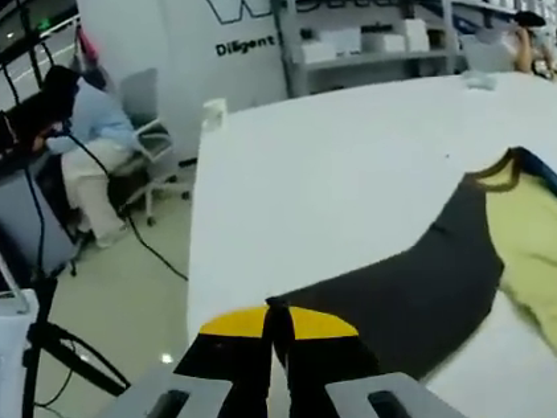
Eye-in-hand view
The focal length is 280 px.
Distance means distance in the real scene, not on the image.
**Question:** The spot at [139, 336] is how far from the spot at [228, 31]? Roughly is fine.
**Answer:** around 237 centimetres

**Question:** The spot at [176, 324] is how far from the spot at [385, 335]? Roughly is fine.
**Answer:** around 118 centimetres

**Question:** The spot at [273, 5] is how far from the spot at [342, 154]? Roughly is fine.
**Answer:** around 225 centimetres

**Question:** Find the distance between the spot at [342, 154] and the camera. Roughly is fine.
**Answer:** around 54 centimetres

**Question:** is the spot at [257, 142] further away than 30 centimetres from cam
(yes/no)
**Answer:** yes

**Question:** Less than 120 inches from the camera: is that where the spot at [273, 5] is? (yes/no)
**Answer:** yes

